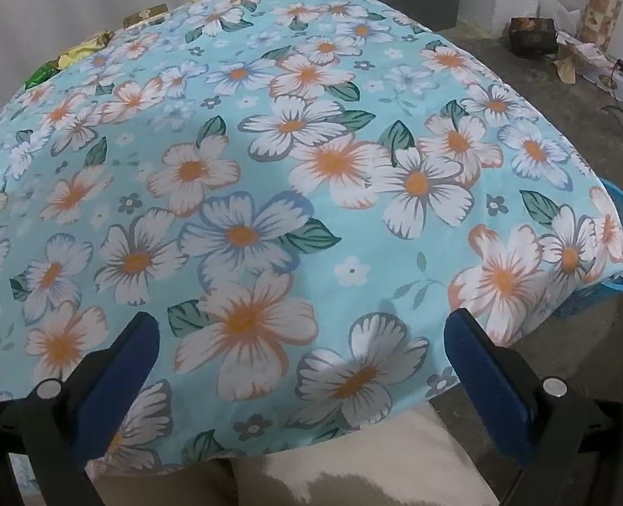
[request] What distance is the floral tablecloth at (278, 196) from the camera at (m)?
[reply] 0.223 metres
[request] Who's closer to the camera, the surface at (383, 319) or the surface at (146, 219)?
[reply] the surface at (383, 319)
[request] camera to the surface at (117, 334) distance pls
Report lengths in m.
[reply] 0.184 metres
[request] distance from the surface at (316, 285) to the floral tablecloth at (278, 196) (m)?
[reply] 0.067 metres
